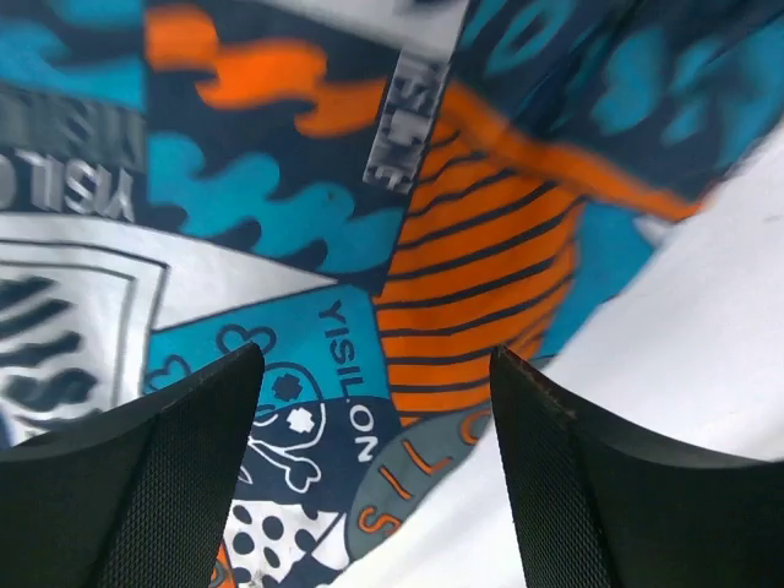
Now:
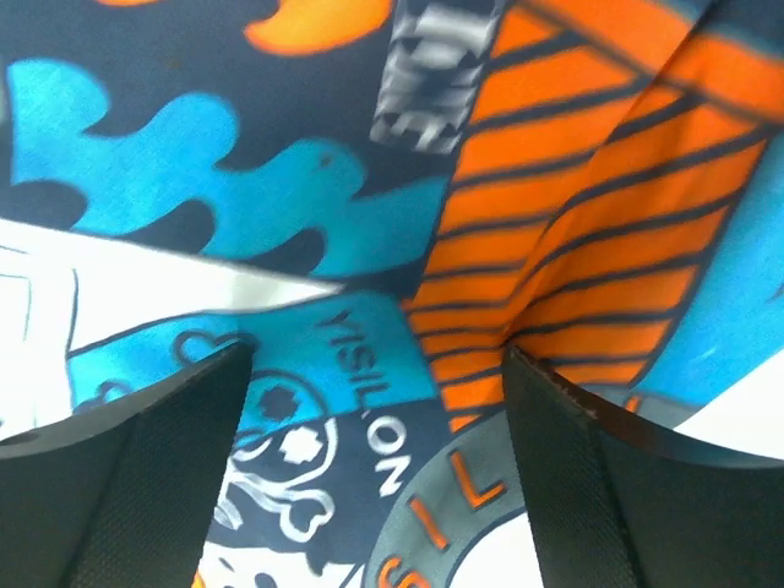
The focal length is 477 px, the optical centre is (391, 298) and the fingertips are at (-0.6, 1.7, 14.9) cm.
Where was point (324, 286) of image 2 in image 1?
[324, 278]
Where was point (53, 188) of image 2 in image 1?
[168, 207]
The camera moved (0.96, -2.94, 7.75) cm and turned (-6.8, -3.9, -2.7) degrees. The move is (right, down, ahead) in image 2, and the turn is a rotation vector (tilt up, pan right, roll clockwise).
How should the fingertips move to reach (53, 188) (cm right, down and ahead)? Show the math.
Same point in image 1: (168, 207)
Lens distortion: small
Corrected for the turn = (168, 207) rotated by (6.8, 3.9, 2.7) degrees = (206, 140)
Shift in x = 206 - 53 = 153 px
Pixels from centre = 206 - 391 = -185 px
Depth = (focal length * move right - pixels from centre * move ahead) / shift = (477 * 0.96 - (-185) * 7.75) / 153 = (457.92 - (-1433.75)) / 153 = 1891.67 / 153 = 12.4 cm
Right of the camera ~ -9.0 cm
Down from the camera ~ -2.9 cm
Offset = (right, down, depth) - fingertips = (-9.0, -2.9, 12.4) - (-0.6, 1.7, 14.9) = (-8.4, -4.6, -2.5) cm
Between the fingers? no
